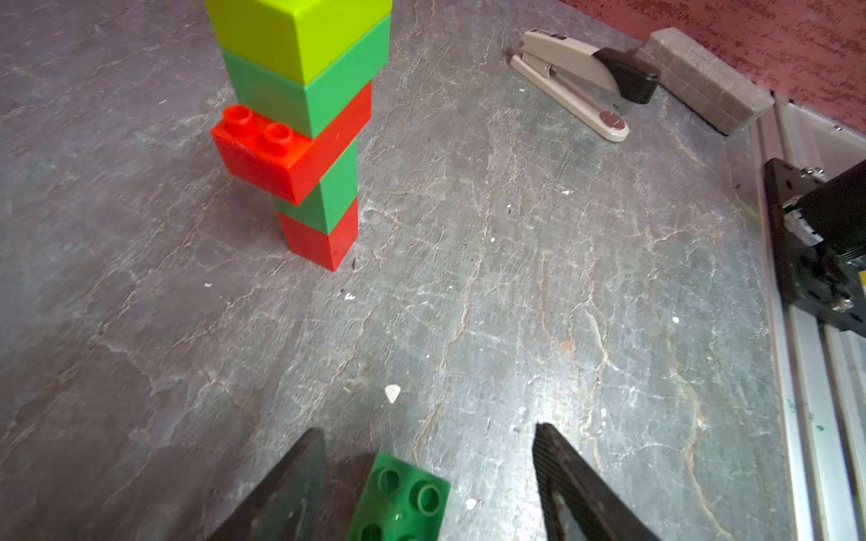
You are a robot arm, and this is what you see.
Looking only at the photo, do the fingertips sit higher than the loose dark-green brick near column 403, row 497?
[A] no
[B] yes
[B] yes
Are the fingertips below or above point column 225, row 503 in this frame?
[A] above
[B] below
[A] above
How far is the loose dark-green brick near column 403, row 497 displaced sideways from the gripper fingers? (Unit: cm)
1.0 centimetres left
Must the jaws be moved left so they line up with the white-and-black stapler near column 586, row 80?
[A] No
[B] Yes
[A] No
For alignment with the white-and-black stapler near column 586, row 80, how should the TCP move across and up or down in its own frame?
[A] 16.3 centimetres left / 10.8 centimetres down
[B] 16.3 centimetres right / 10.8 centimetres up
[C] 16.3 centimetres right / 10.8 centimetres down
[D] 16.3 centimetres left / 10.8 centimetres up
[B] 16.3 centimetres right / 10.8 centimetres up
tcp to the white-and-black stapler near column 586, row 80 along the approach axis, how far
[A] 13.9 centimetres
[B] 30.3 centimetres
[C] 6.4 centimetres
[B] 30.3 centimetres
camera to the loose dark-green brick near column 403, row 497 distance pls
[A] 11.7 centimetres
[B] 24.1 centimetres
[A] 11.7 centimetres
